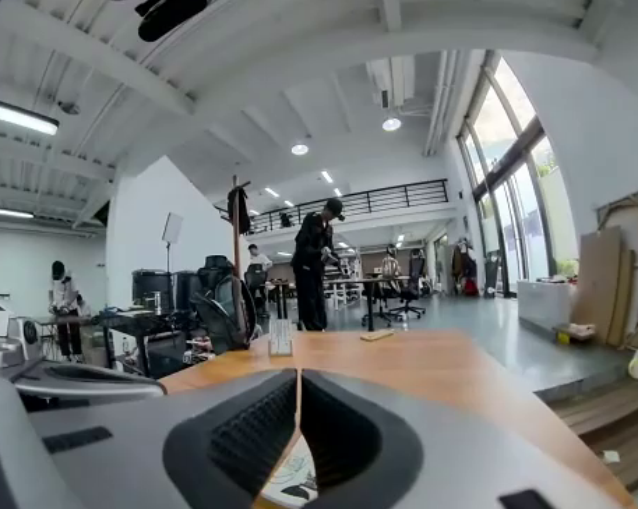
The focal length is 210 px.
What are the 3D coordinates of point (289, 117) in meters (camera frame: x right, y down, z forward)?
(-0.683, -3.486, 4.842)

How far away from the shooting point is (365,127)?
216.76 inches

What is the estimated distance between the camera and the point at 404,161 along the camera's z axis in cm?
585.0

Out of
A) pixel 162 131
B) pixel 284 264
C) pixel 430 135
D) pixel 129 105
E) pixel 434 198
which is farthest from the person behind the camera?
pixel 284 264

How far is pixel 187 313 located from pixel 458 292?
18.213 feet

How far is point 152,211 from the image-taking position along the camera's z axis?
2.769 m

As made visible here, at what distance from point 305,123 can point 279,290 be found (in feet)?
14.401

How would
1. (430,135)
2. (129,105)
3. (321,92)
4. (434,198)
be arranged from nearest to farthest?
1. (129,105)
2. (321,92)
3. (430,135)
4. (434,198)

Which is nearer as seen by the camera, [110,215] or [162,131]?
[162,131]

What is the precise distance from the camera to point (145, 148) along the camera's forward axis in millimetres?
1929

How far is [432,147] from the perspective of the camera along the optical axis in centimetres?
538.4

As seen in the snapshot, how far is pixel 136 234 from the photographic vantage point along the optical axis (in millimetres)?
2432

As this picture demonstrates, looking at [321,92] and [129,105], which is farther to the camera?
[321,92]

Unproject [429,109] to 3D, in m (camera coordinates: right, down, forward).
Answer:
(2.834, -3.676, 4.544)

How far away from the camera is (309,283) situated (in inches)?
89.52

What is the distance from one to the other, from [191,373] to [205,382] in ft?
0.338

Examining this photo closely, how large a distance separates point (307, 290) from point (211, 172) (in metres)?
5.348

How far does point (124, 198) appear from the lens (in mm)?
2237

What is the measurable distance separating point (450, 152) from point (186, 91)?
5.969 metres

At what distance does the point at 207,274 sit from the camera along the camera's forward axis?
252.4 cm

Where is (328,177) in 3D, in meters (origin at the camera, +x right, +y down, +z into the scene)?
(0.329, -2.427, 6.513)

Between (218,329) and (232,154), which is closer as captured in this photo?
(218,329)

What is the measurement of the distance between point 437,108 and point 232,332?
5735 mm
